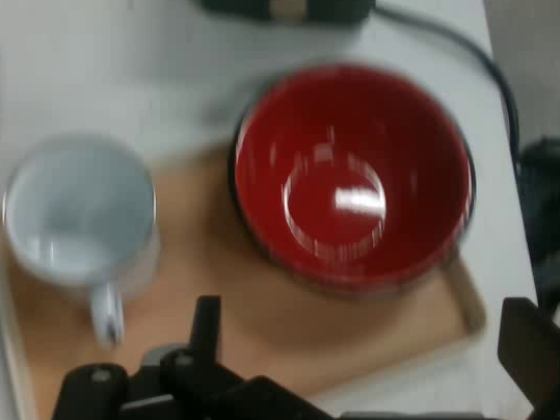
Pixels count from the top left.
**Question:** Does a 12 in opening suffice to grasp the bowl at pixel 350,174 across its width? Write 1 for yes and 0 for no.
**Answer:** 1

**Question:** depth of the tray at pixel 232,315
In inches, please. Just the number.
**Answer:** 16.7

**Question:** In this picture, how far from the camera is the bowl at pixel 350,174, in inches? Just the number.
**Answer:** 18.0

